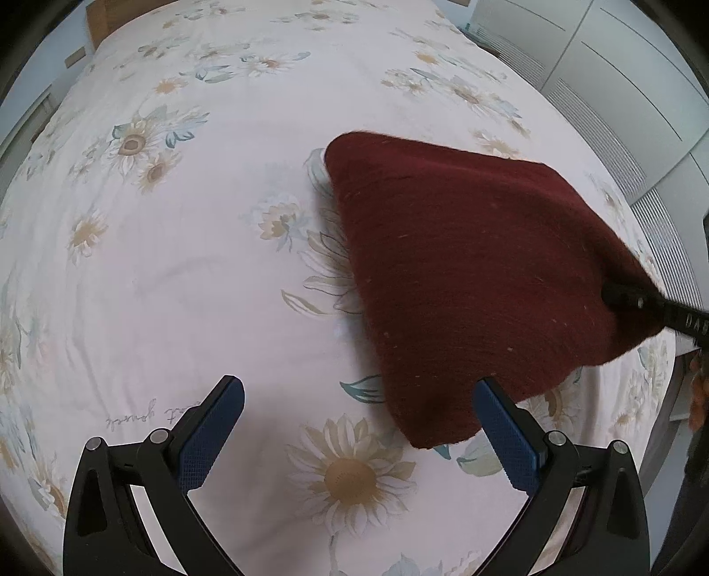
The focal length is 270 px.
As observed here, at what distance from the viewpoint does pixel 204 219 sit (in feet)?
0.71

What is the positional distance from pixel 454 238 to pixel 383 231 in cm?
4.6

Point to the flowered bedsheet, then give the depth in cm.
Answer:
(186,266), 20.2 cm

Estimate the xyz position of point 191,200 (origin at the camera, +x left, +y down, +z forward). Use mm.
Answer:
(164, -99, 221)

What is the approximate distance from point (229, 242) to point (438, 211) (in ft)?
0.56

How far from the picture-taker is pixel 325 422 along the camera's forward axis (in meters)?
0.18

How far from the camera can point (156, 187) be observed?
22.1 centimetres

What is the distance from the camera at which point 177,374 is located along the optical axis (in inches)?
6.88

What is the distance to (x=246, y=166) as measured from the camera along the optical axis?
0.24 m

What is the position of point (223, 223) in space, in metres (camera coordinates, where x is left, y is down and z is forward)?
(0.121, -0.069, 0.219)

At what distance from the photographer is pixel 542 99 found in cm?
48.7

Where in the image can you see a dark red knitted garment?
(479, 275)

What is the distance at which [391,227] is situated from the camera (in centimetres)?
17.1

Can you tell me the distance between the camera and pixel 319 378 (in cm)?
19.2

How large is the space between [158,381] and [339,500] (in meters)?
0.17

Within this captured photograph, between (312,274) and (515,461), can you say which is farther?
(312,274)

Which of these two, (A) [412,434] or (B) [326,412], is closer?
(A) [412,434]

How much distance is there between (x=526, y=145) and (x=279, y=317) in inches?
18.04

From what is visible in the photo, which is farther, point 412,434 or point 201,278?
point 201,278
